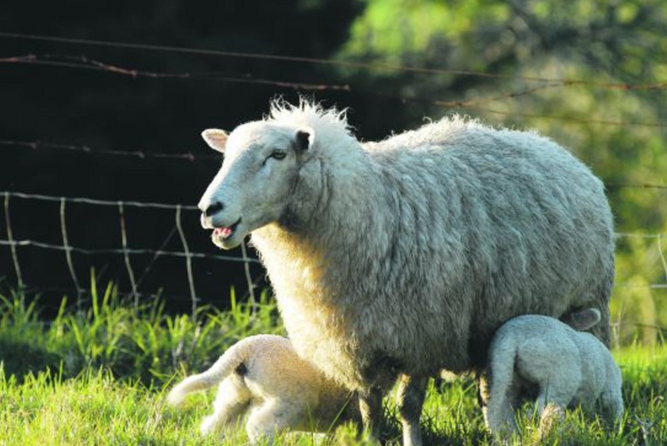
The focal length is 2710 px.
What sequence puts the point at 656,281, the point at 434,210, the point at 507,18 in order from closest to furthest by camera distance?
the point at 434,210
the point at 656,281
the point at 507,18

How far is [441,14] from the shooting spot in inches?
2006

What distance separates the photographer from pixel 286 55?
31016 millimetres

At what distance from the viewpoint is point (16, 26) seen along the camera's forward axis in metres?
29.6

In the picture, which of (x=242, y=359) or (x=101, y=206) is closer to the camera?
(x=242, y=359)

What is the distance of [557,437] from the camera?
1059 centimetres

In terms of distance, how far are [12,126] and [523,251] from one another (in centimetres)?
1667

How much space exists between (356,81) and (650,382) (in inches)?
671

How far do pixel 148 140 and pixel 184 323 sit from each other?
14423 millimetres

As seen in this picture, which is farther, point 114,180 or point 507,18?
point 507,18

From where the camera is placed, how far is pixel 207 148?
96.6 ft

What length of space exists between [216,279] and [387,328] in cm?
1595

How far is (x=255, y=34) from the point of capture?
30594mm

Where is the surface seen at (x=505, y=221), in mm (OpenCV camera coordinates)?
(797, -8, 12580)

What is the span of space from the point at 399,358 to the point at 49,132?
1728cm

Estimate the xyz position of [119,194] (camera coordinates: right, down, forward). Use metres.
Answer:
(-2.26, -0.30, 28.60)

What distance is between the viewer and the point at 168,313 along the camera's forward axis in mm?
28558

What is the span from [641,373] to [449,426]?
197cm

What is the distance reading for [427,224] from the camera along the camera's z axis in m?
12.1

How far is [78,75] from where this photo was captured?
29308mm

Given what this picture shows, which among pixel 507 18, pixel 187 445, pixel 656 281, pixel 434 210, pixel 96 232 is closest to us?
pixel 187 445

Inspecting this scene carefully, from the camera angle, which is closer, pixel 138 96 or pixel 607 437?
pixel 607 437

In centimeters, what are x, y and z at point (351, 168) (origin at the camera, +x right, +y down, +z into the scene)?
(8, -24, 1168)
